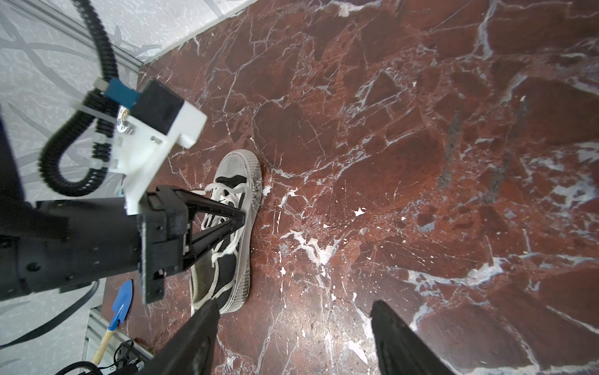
Euclidean distance to the sneaker from fingertips:
0.24 m
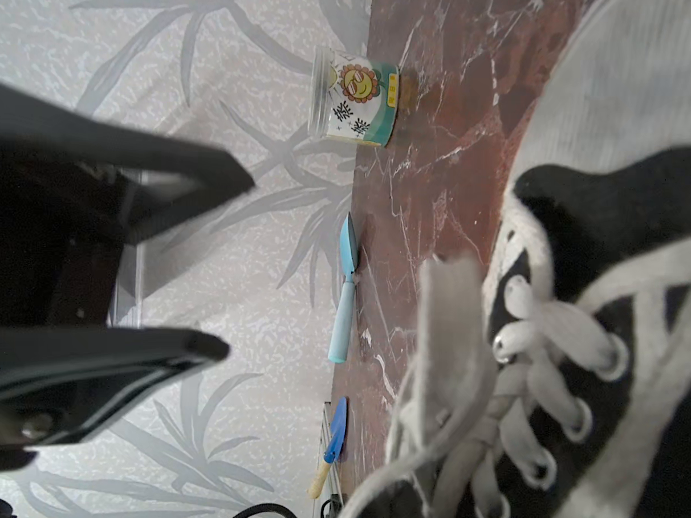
Euclidean distance to the light-blue handle from fingertips:
0.43 m
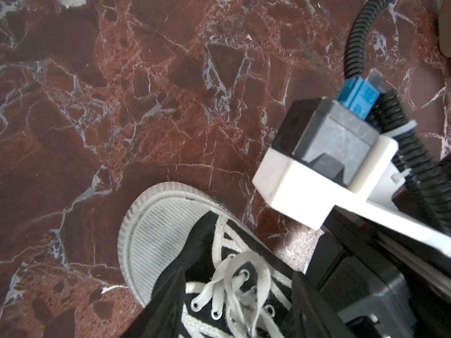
Euclidean distance to the sneaker from fingertips:
0.07 m
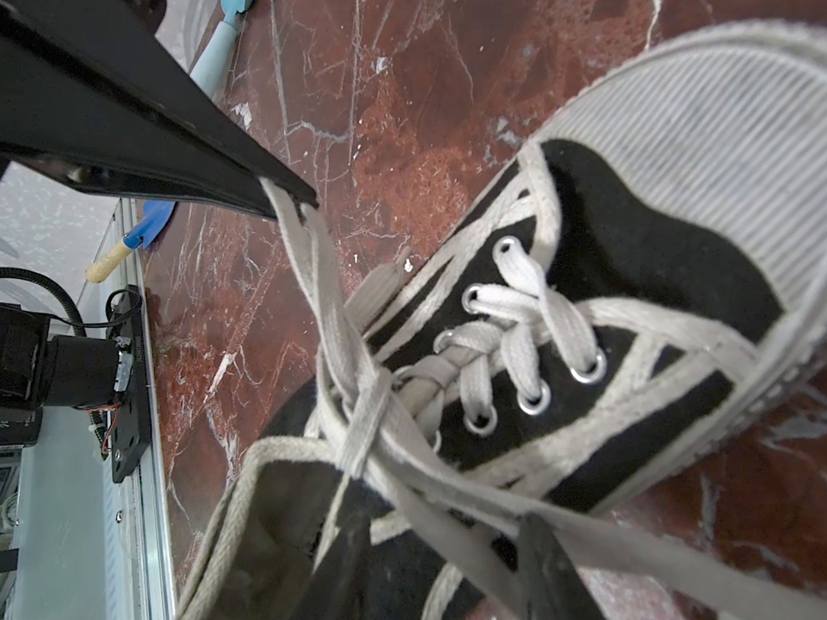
Euclidean distance to the sneaker from fingertips:
0.08 m
